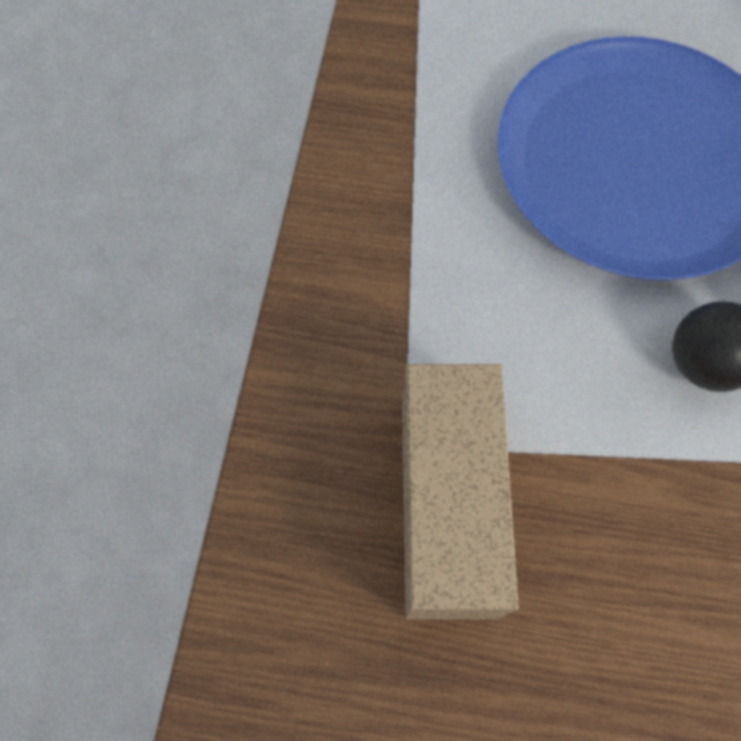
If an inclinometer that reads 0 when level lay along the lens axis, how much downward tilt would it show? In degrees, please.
Approx. 68 deg.
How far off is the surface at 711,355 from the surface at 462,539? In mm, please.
Approx. 135 mm.
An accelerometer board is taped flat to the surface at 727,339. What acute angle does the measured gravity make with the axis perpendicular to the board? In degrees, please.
Approx. 22 deg.
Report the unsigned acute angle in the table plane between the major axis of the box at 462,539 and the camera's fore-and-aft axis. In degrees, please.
Approx. 0 deg.
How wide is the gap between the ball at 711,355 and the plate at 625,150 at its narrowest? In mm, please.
Approx. 19 mm.
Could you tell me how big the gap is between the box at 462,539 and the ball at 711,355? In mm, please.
Approx. 83 mm.
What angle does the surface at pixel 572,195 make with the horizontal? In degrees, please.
Approx. 0 deg.
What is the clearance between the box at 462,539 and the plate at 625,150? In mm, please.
Approx. 82 mm.
